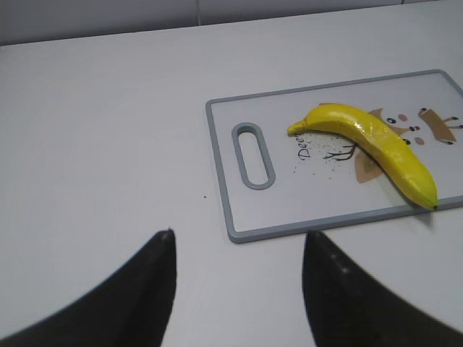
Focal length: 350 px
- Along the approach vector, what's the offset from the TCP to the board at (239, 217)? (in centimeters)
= 24.3
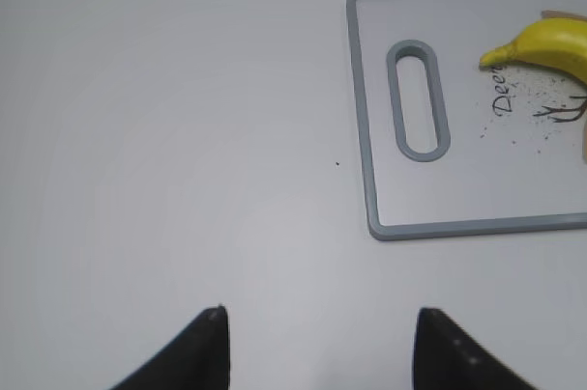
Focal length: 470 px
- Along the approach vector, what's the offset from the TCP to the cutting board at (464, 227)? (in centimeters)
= 21.1
